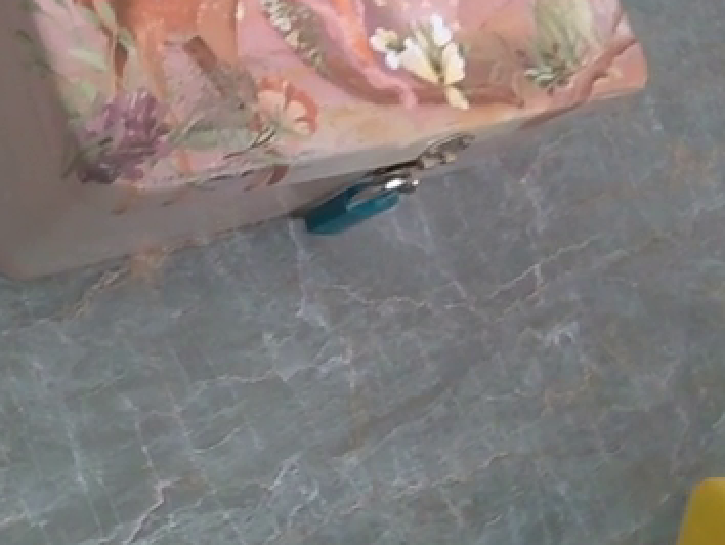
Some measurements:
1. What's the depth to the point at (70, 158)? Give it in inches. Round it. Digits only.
6
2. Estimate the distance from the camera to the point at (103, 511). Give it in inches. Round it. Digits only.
9
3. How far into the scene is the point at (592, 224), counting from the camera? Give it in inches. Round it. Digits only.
17
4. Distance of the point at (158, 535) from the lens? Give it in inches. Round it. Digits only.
9
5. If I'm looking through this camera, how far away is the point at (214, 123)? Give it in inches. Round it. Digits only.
7
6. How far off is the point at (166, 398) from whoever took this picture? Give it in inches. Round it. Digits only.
10
